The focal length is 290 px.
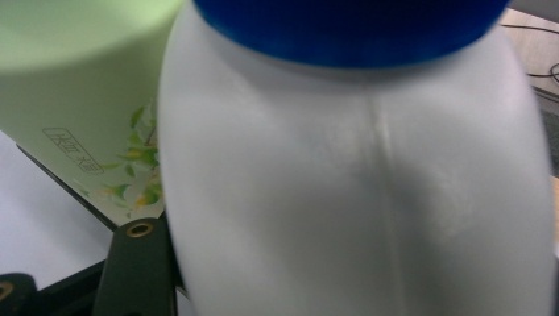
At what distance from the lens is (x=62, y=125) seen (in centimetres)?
8.1

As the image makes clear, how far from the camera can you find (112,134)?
8.9 cm

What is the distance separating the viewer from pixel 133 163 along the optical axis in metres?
0.101

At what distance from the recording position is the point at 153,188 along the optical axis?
4.65 inches

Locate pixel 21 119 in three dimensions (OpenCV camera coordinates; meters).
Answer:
(-0.071, -0.011, 0.078)

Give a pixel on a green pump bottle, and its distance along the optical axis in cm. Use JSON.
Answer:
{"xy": [71, 99], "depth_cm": 7.4}

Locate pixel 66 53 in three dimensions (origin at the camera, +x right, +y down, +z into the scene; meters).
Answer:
(-0.050, -0.025, 0.067)

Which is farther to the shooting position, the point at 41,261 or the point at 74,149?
the point at 41,261

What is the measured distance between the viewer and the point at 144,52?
0.076 m

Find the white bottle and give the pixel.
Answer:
[355,196]

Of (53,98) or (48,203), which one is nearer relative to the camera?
(53,98)

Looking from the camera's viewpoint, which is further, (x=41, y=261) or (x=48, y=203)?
(x=48, y=203)

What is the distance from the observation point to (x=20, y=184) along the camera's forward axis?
0.822 ft

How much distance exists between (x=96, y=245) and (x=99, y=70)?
0.202 meters

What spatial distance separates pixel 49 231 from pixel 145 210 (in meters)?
0.180

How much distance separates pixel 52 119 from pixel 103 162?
0.90 inches

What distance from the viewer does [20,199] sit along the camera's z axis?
243mm

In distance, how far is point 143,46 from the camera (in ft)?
0.246
